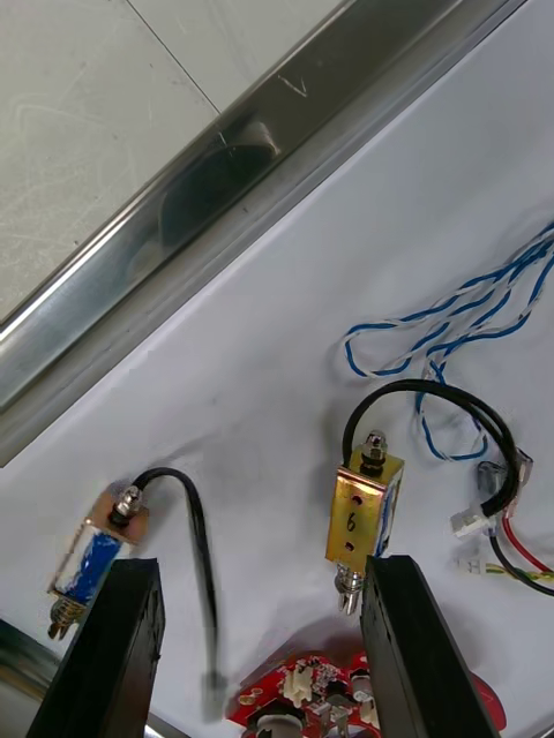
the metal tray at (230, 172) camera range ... 80mm.
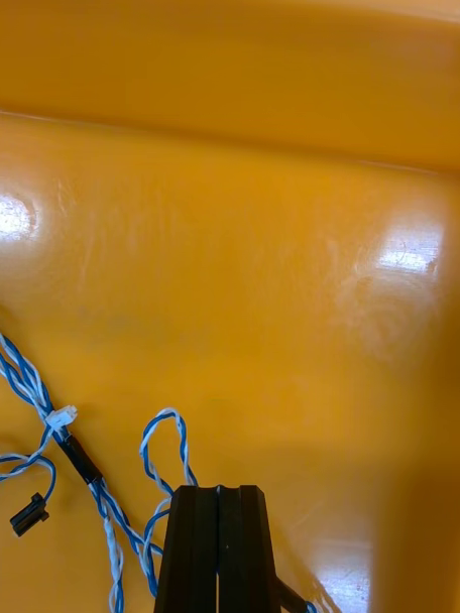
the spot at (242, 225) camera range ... 131mm.
